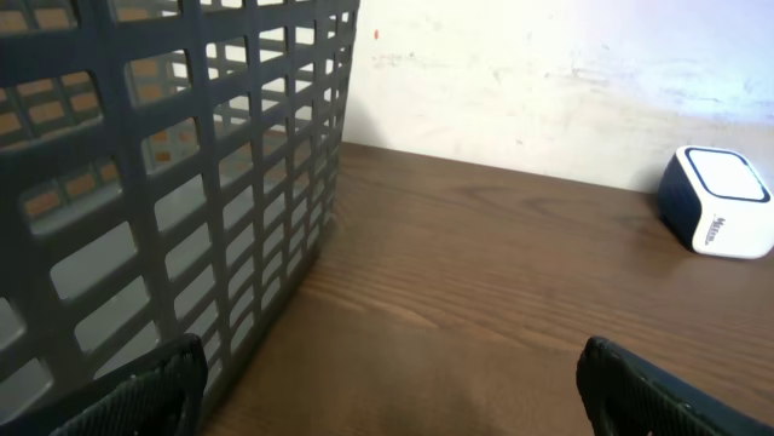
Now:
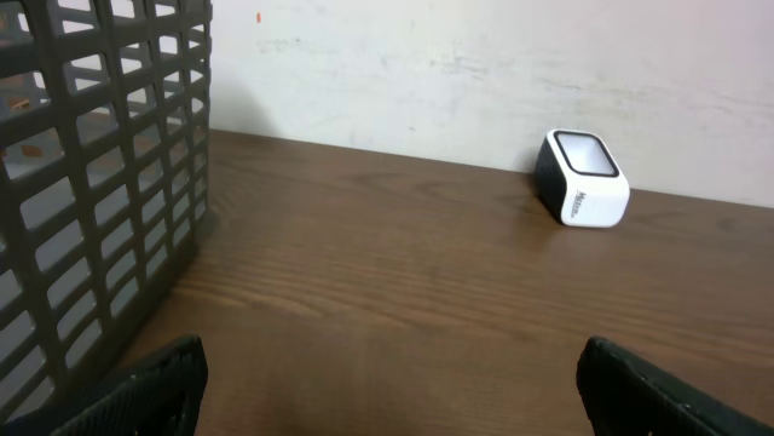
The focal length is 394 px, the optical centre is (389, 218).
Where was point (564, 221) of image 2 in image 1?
[695, 248]
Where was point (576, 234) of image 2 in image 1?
[710, 263]
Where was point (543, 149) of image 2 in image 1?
[671, 167]
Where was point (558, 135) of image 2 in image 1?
[690, 152]
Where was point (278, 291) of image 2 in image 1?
[394, 298]
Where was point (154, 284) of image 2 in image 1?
[289, 282]
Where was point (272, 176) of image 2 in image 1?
[382, 185]
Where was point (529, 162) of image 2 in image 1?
[650, 181]
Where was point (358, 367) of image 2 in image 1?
[476, 384]
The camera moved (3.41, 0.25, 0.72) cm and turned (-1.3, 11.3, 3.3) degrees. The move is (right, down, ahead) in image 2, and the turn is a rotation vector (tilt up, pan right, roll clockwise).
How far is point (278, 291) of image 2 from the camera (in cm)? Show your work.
Same point in image 1: (394, 298)
Lens distortion: small
Corrected for the turn = (394, 298) rotated by (1.3, -11.3, -3.3) degrees = (320, 292)
Shift in x = 320 - 278 = 42 px
Pixels from centre = 320 - 389 = -69 px
Depth = (focal length * move right - pixels from centre * move ahead) / shift = (394 * 3.41 - (-69) * 0.72) / 42 = (1343.54 - (-49.68)) / 42 = 1393.22 / 42 = 33.2 cm
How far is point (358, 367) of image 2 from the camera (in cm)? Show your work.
Same point in image 1: (476, 384)
Lens distortion: small
Corrected for the turn = (476, 384) rotated by (1.3, -11.3, -3.3) degrees = (405, 367)
Shift in x = 405 - 358 = 47 px
Pixels from centre = 405 - 389 = 16 px
Depth = (focal length * move right - pixels from centre * move ahead) / shift = (394 * 3.41 - 16 * 0.72) / 47 = (1343.54 - 11.52) / 47 = 1332.02 / 47 = 28.3 cm
